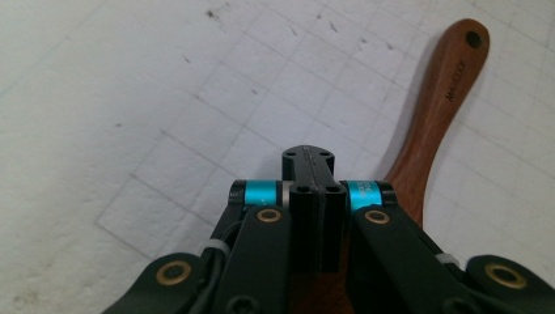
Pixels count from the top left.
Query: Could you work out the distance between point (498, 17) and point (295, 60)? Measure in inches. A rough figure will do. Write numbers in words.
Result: Five inches
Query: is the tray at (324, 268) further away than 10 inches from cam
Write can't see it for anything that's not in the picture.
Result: can't see it
